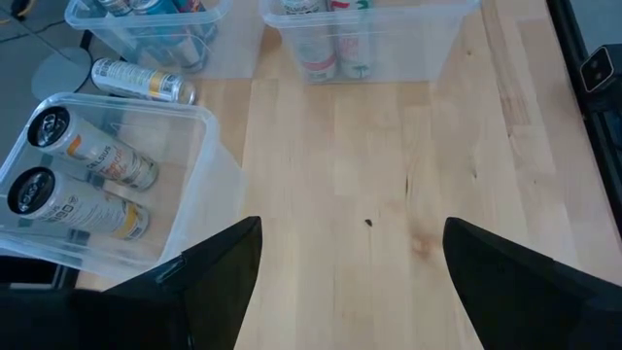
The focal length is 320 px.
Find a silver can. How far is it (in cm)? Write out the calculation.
Pixel: (121, 78)
Endpoints: (91, 71), (194, 96)
Size in the image = sqrt((194 - 91)**2 + (96 - 71)**2) = 106 px
Physical size ~ 16.3 cm
Distance from the camera = focal length * physical size / size in the image = 320 * 16.3 / 106 = 49.2 cm
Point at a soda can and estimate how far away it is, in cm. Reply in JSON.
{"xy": [51, 198], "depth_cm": 32.4}
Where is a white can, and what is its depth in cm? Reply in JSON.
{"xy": [314, 48], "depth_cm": 41.7}
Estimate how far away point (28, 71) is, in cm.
188.2
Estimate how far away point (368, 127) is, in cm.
46.7
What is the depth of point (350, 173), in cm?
44.6
